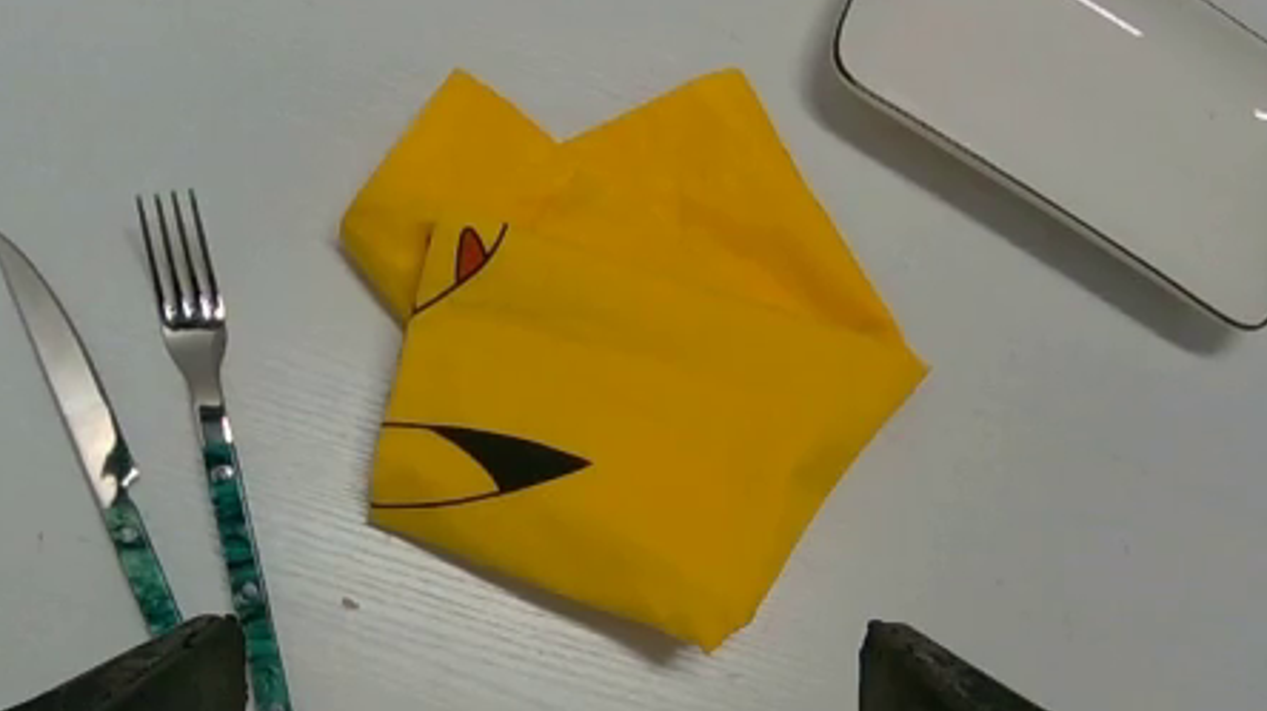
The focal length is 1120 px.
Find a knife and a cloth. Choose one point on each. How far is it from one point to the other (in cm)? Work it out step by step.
Knife: at (69, 418), depth: about 42.1 cm
Cloth: at (623, 366), depth: about 43.9 cm
Difference across the image: about 21.0 cm
Depth difference = 43.9 - 42.1 = 1.8 cm
Distance = sqrt(difference across the image^2 + depth difference^2) = sqrt(21.0^2 + 1.8^2) = 21.1 cm
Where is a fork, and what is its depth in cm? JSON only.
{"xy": [218, 466], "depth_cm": 42.3}
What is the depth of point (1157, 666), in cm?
50.8
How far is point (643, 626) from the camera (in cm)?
45.7
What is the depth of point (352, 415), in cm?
44.7
